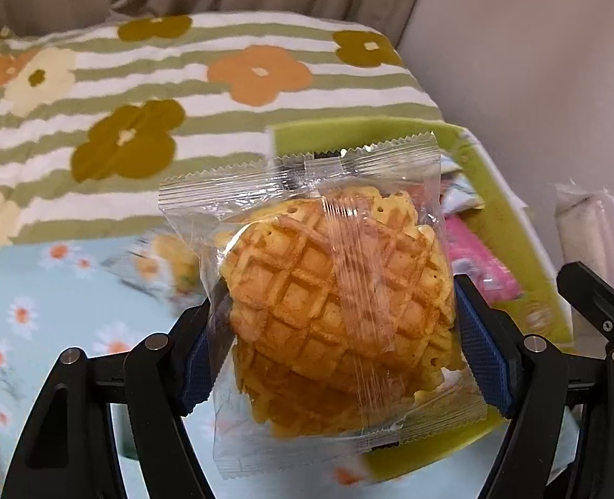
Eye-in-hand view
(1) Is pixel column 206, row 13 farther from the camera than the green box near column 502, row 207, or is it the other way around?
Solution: When pixel column 206, row 13 and the green box near column 502, row 207 are compared by camera distance, the farther is pixel column 206, row 13.
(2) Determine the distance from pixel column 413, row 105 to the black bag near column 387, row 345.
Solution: I can't answer that: there isn't a black bag in the photo.
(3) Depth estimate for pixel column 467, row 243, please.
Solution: Along the camera's viewing axis, pixel column 467, row 243 is 12.3 in out.
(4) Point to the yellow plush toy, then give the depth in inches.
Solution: I don't see the yellow plush toy anywhere in the frame.
